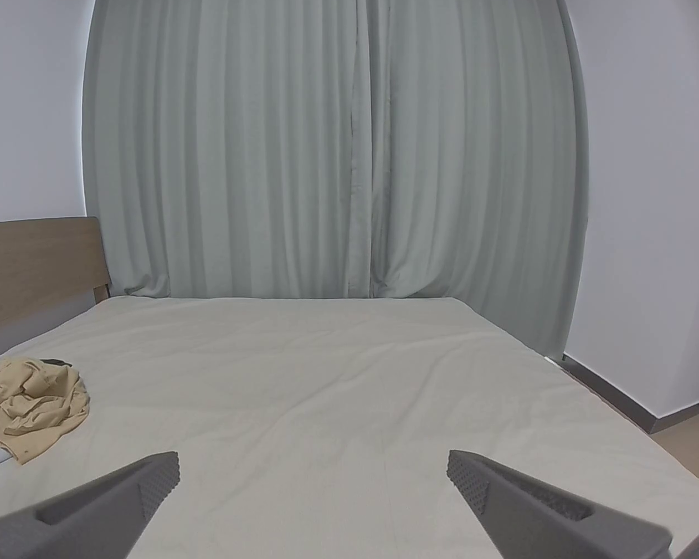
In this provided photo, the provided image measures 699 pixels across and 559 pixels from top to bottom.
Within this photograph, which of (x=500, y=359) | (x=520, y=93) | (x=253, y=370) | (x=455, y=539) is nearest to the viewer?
(x=455, y=539)

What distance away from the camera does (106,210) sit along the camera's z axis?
3.969 ft

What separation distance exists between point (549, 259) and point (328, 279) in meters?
1.26

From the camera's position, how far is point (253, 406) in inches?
21.27

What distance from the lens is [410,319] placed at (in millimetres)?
1173

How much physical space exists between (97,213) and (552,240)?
2538mm

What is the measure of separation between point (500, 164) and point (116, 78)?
209.3 cm

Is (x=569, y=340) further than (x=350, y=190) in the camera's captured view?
Yes

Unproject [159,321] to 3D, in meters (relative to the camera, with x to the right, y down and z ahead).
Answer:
(-0.779, 0.160, 1.012)

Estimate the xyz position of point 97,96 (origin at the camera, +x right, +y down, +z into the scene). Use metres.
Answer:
(-1.316, -1.053, 1.061)

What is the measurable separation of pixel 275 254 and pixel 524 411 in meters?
1.25

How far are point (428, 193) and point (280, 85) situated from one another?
2.916 ft

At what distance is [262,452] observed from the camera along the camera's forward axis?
1.367ft

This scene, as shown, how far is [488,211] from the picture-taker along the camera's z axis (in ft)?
4.72

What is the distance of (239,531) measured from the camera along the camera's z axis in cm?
26.7

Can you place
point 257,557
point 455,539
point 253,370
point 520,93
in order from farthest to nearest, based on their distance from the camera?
point 520,93 > point 253,370 > point 455,539 > point 257,557

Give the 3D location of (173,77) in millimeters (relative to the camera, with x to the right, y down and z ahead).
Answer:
(-869, -1080, 1160)

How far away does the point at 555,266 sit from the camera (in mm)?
1499

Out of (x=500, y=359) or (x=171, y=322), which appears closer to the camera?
(x=500, y=359)

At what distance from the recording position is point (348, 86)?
1.29 m

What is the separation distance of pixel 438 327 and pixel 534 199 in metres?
0.97

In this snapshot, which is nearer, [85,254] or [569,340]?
[85,254]

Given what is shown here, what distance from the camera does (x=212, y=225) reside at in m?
1.36
